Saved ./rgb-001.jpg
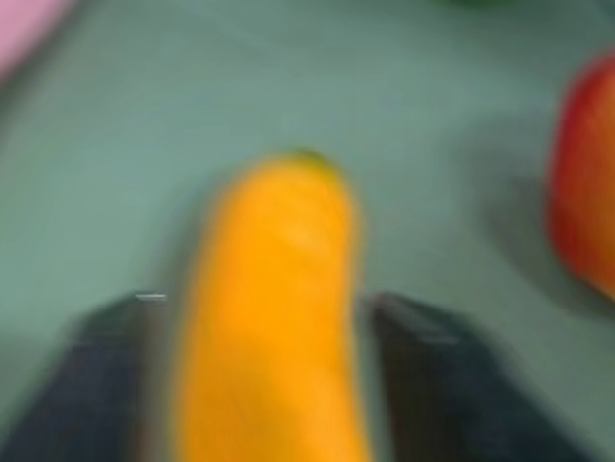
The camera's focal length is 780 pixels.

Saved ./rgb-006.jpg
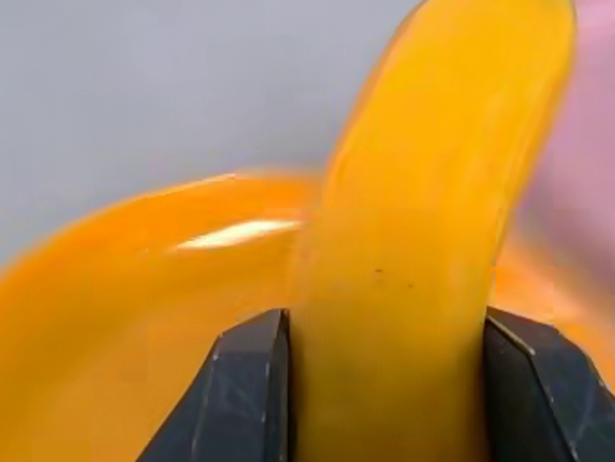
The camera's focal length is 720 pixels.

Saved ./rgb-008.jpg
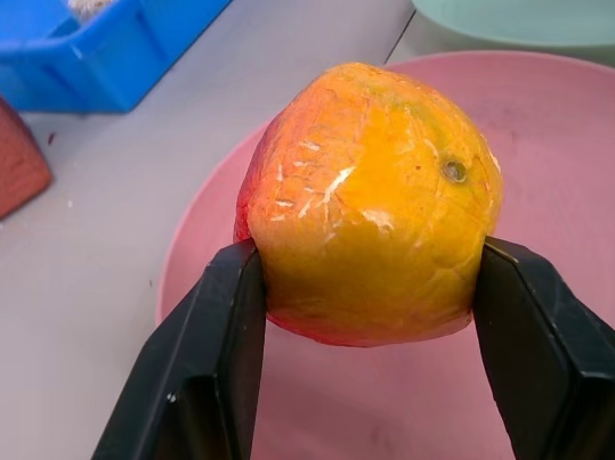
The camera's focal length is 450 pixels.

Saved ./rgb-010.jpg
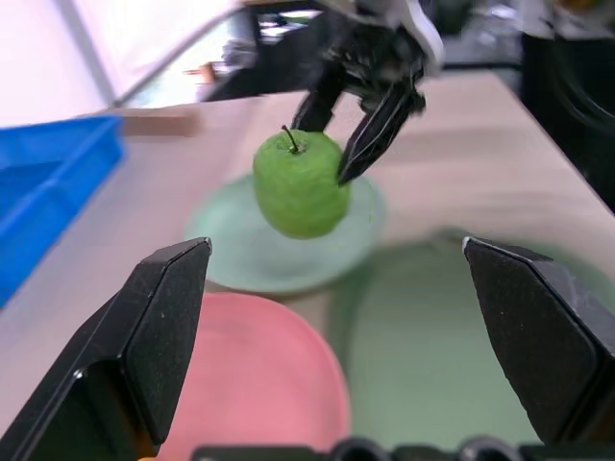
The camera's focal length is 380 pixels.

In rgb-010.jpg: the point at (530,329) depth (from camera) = 7.4 cm
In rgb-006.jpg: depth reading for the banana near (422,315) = 7.9 cm
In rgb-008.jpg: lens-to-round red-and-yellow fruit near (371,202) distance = 8.0 cm
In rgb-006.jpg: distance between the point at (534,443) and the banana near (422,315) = 1.8 cm
